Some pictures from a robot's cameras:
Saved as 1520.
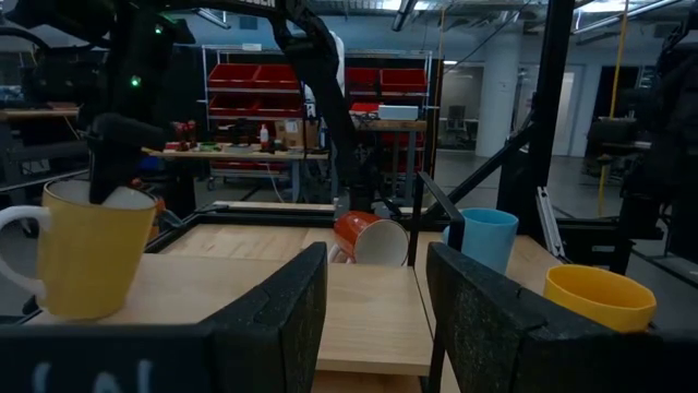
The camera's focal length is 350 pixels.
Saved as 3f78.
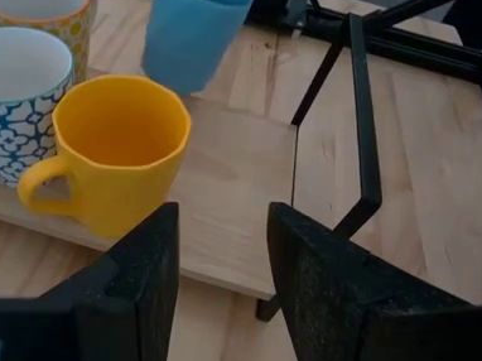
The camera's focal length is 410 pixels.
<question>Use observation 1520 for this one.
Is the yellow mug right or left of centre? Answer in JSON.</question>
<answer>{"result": "left"}</answer>
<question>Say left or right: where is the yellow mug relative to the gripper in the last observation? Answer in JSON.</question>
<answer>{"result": "left"}</answer>
